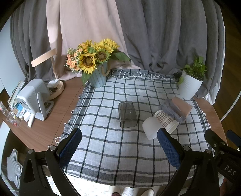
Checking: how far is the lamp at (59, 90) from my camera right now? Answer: The camera sees the lamp at (59, 90) at a depth of 0.499 m.
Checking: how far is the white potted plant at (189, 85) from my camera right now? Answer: The camera sees the white potted plant at (189, 85) at a depth of 0.387 m.
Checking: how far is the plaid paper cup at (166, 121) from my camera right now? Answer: The camera sees the plaid paper cup at (166, 121) at a depth of 0.294 m.
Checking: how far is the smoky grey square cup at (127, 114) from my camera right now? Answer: The camera sees the smoky grey square cup at (127, 114) at a depth of 0.391 m.
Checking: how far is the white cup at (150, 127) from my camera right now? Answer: The camera sees the white cup at (150, 127) at a depth of 0.279 m.
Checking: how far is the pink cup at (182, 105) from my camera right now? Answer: The camera sees the pink cup at (182, 105) at a depth of 0.346 m.
